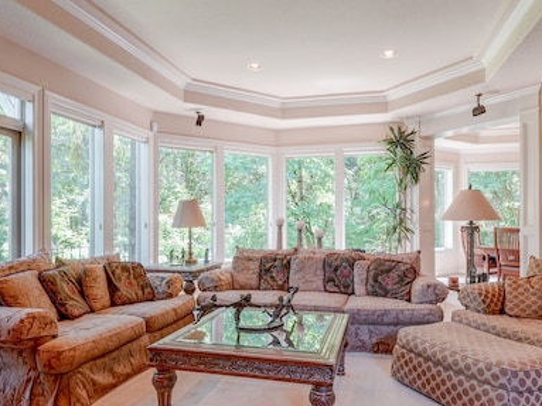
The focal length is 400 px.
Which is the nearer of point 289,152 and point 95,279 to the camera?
point 95,279

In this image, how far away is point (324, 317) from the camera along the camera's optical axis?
3.01 m

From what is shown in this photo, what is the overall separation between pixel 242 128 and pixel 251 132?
0.50 ft

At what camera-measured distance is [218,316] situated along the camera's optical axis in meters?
3.13

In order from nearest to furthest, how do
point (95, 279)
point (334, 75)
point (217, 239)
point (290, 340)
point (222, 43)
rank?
point (290, 340) < point (95, 279) < point (222, 43) < point (334, 75) < point (217, 239)

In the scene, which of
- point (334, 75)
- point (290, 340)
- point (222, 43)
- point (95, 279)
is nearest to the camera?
point (290, 340)

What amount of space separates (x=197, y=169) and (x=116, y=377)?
3.64 meters

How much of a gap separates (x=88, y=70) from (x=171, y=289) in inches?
92.3

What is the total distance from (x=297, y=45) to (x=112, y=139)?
2.41 m

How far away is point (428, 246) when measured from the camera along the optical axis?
19.0ft

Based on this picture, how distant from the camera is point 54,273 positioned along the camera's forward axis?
3.15 metres

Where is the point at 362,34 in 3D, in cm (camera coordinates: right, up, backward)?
(88, 159, -386)

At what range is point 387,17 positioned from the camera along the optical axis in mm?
3530

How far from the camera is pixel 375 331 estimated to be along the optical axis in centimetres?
354

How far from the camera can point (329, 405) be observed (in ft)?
6.75

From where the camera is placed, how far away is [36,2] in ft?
10.0

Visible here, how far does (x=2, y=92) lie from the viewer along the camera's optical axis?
357 cm

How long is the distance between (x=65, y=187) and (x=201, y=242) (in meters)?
2.29

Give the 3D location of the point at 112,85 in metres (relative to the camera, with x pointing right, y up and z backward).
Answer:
(-1.76, 1.30, -4.63)

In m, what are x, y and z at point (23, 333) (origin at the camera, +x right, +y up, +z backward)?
(-1.42, -0.76, -2.34)

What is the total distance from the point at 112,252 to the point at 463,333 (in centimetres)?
382

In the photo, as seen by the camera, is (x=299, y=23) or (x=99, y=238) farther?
(x=99, y=238)

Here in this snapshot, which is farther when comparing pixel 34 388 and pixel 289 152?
pixel 289 152
